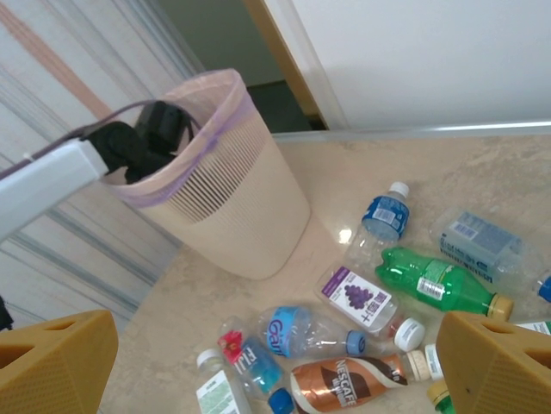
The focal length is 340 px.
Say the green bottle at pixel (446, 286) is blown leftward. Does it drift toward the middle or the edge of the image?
the middle

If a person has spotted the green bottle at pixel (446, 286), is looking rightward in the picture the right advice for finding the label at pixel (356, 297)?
no

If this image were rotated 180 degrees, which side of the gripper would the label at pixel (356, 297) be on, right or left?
left

